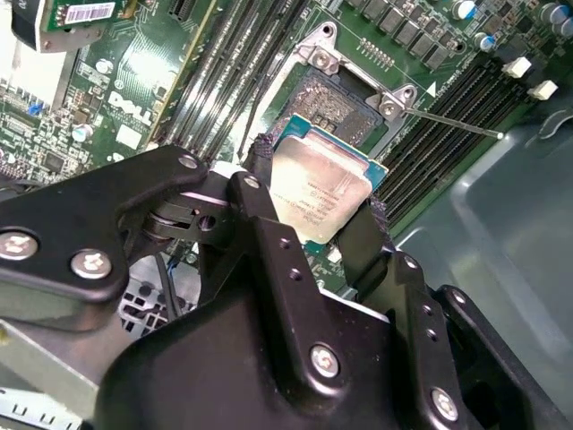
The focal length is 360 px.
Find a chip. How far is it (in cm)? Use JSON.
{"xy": [313, 204], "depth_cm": 14.9}
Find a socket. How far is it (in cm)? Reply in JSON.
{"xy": [333, 98], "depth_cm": 19.7}
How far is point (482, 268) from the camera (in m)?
0.178
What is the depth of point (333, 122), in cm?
20.5
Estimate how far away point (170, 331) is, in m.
0.061
